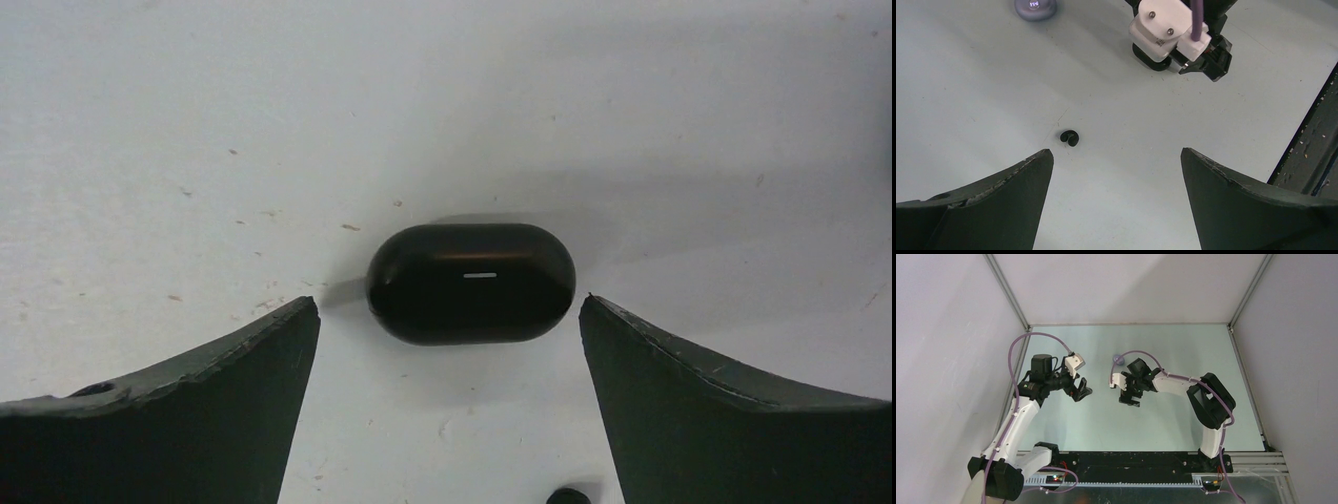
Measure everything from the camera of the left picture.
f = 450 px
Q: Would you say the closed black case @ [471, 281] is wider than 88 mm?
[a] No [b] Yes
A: a
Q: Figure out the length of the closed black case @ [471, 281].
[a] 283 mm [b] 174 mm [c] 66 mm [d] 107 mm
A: c
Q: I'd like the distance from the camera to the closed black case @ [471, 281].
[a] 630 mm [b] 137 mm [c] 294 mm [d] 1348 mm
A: b
